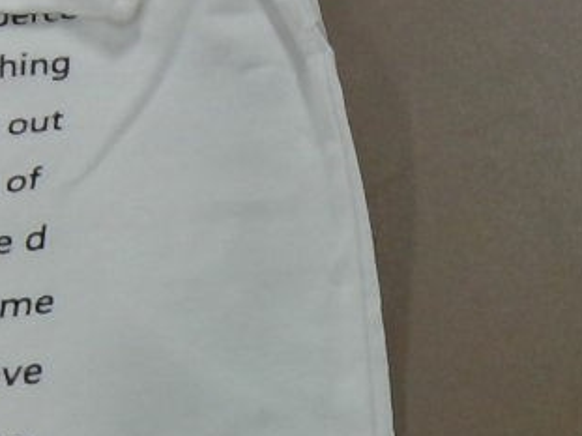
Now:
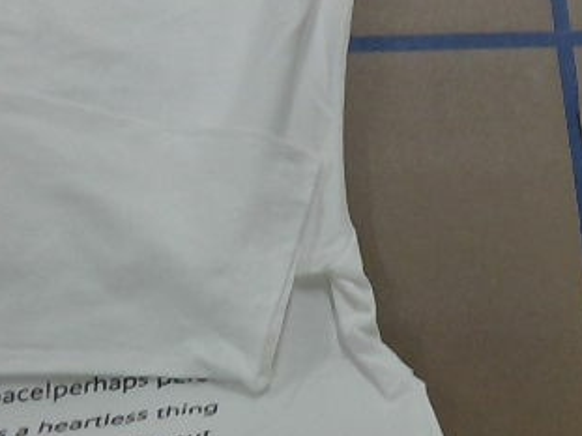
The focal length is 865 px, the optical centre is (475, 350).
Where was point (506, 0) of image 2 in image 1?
out of view
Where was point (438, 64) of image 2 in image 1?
out of view
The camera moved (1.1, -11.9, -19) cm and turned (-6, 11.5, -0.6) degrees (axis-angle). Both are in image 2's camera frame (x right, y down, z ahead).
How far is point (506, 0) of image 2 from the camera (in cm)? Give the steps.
Match in image 1: out of view, so can't triangulate
Estimated depth: about 50.6 cm
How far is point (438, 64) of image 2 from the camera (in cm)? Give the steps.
Match in image 1: out of view, so can't triangulate
Estimated depth: about 50.1 cm
